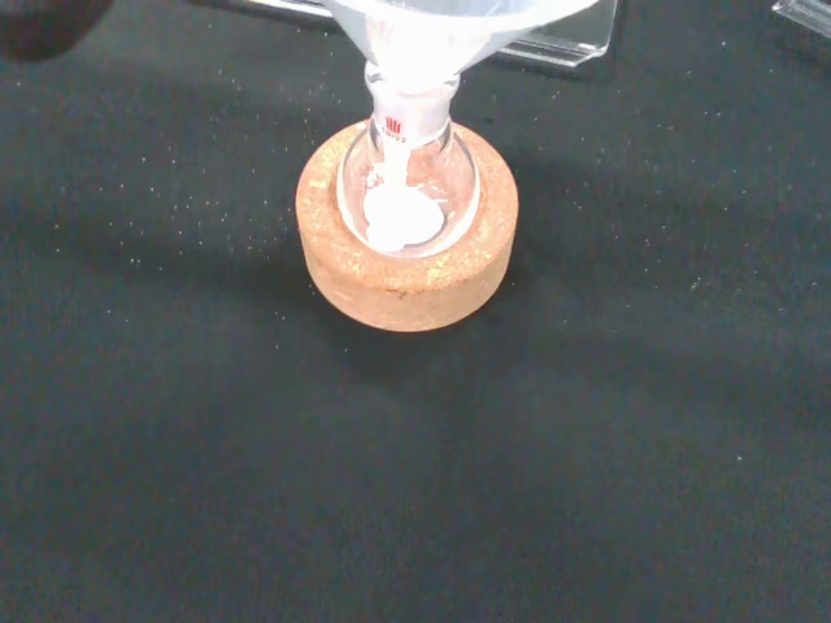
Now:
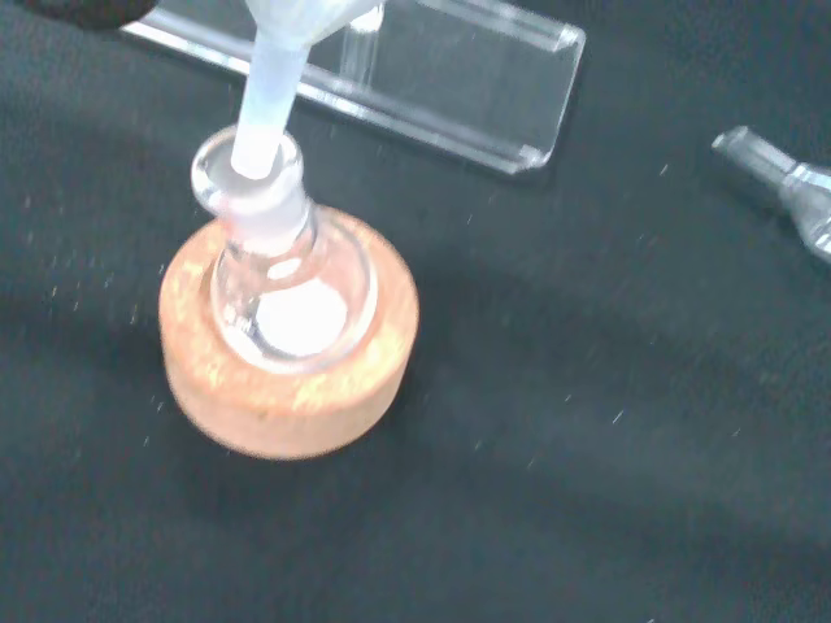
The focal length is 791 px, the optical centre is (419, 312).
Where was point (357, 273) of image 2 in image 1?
[461, 165]
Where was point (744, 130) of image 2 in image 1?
out of view
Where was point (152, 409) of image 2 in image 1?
[301, 307]
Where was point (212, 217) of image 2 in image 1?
[324, 136]
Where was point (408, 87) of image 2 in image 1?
out of view
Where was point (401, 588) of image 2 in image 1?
[532, 434]
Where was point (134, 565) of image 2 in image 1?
[308, 432]
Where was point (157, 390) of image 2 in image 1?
[303, 291]
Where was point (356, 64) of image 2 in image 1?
out of view
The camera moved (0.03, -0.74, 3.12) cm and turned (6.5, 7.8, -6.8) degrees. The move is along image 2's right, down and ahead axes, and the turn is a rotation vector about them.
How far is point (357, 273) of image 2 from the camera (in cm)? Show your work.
In image 1: (461, 165)
Lens distortion: small
Without the rotation = (461, 165) rotated by (-6.5, -7.8, 6.8) degrees = (365, 256)
Shift in y = 256 - 273 = -17 px
Pixels from centre = 256 - 312 = -56 px
Depth = (focal length * move down - pixels from centre * move ahead) / shift = (791 * (-0.74) - (-56) * 3.12) / (-17) = (-585.34 - (-174.72)) / (-17) = -410.62 / (-17) = 24.2 cm
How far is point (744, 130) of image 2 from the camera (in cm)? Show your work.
In image 1: out of view, so can't triangulate
Depth by eye ≈ 39.3 cm
